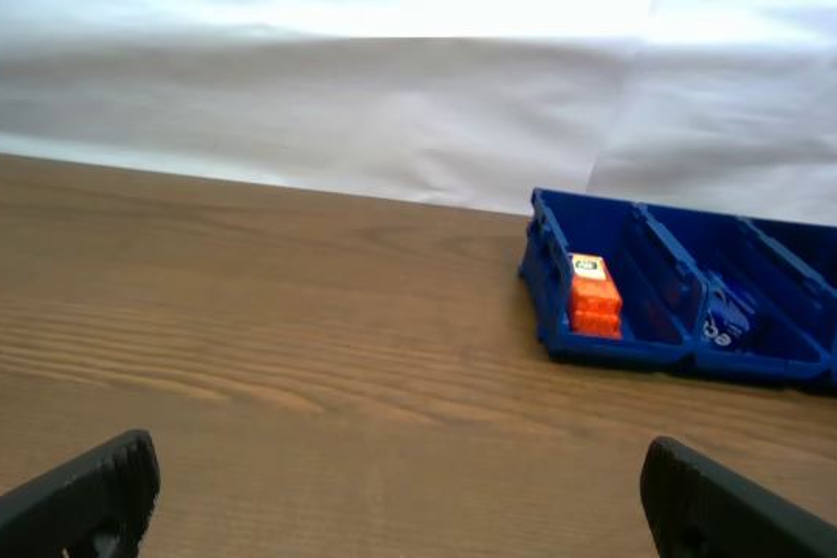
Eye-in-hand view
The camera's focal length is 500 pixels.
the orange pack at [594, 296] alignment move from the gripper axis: 14 centimetres to the right, 11 centimetres down.
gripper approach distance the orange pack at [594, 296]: 29 centimetres.
